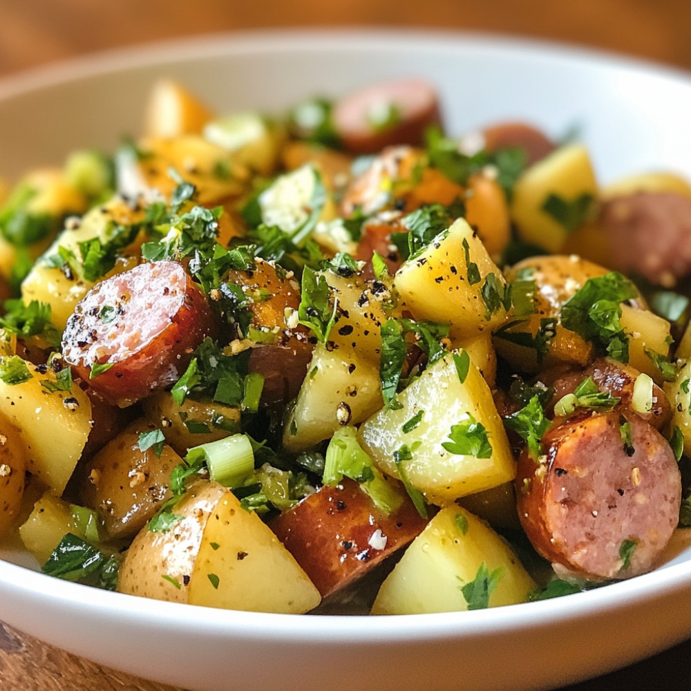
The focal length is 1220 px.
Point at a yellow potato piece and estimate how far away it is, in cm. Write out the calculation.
Location: (435, 432)
Edges: (380, 410), (514, 468)
Apparent size = sqrt((514 - 380)^2 + (468 - 410)^2) = 146 px
True size ≈ 2.7 cm
Depth = focal length * true size / apparent size = 1220 * 2.7 / 146 = 22.6 cm
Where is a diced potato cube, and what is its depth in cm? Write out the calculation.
Location: (455, 570)
Edges: (381, 585), (517, 557)
Apparent size = sqrt((517 - 381)^2 + (585 - 557)^2) = 139 px
True size ≈ 2.6 cm
Depth = focal length * true size / apparent size = 1220 * 2.6 / 139 = 22.8 cm
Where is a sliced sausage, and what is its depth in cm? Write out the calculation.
Location: (600, 496)
Edges: (563, 575), (638, 416)
Apparent size = sqrt((638 - 563)^2 + (575 - 416)^2) = 176 px
True size ≈ 3.2 cm
Depth = focal length * true size / apparent size = 1220 * 3.2 / 176 = 22.2 cm
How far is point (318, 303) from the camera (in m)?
0.237
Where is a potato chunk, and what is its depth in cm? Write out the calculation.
Location: (217, 559)
Edges: (133, 542), (318, 591)
Apparent size = sqrt((318 - 133)^2 + (591 - 542)^2) = 191 px
True size ≈ 3.5 cm
Depth = focal length * true size / apparent size = 1220 * 3.5 / 191 = 22.4 cm
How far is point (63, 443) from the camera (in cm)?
23.8
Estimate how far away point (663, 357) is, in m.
0.252
